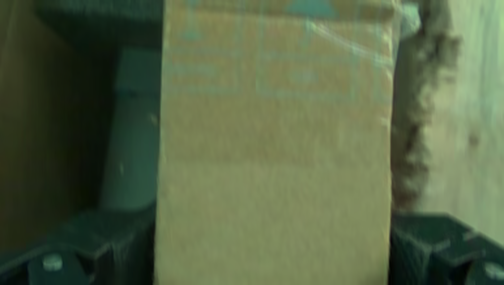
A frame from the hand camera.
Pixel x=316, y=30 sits 0.122 m from the camera.
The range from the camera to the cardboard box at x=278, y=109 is 0.122 m.
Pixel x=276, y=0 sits 0.122 m from the camera.
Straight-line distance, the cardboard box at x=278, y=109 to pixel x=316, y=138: 0.010 m.
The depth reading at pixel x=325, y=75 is 0.122 m.
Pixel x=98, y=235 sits 0.118 m from the camera.
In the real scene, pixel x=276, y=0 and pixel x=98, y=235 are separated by 0.062 m, point to point.
